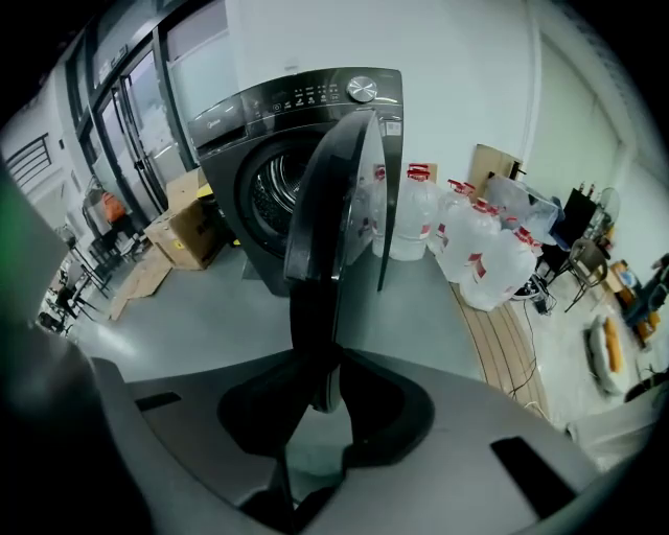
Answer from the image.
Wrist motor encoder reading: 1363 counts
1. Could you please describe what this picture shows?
A gripper is in front of a dark front-loading washing machine with its door open, in a room with large plastic jugs on one side and a cardboard box on the other.
2. Which is farther out, the point at 284,229 or the black washing machine near 281,147?
It would be the point at 284,229.
3. What's the camera's distance to the point at 392,329, in centimeters?
Approximately 65.4 cm.
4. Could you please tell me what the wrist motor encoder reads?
The wrist motor encoder reads 1363 counts.
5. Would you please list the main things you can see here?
I can see a dark washing machine, clear plastic jugs with red caps, a cardboard box, glass doors, a chair and part of a gripper.
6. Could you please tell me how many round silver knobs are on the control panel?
There is one round silver knob on the control panel.
